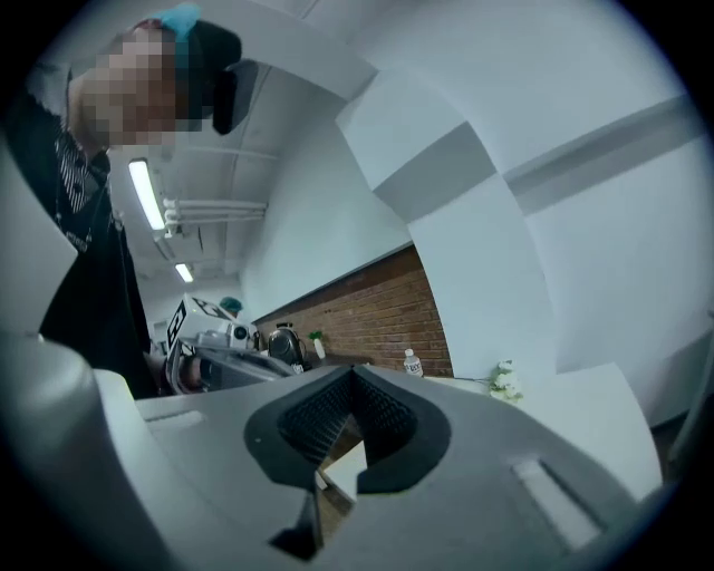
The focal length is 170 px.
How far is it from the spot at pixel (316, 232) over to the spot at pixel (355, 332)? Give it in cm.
77
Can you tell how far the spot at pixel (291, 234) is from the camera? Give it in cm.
137
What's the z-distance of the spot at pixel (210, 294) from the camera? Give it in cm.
311
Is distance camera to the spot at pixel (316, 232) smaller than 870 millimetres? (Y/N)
N
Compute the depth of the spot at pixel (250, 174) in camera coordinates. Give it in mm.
1503
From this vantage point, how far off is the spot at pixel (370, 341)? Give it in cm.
112
